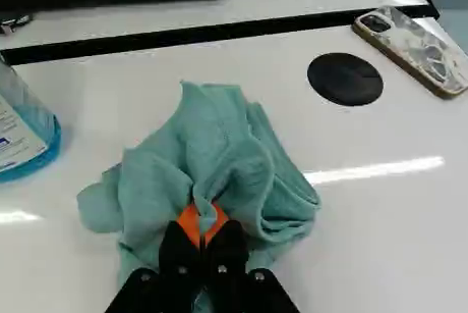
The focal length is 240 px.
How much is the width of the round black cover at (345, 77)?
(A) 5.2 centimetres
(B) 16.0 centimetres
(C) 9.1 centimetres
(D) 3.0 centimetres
C
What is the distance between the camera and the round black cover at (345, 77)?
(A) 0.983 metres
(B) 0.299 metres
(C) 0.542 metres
B
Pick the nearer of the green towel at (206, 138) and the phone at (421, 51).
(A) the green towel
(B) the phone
A
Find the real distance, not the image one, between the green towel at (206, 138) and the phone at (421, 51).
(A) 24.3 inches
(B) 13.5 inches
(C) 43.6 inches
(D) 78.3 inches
B
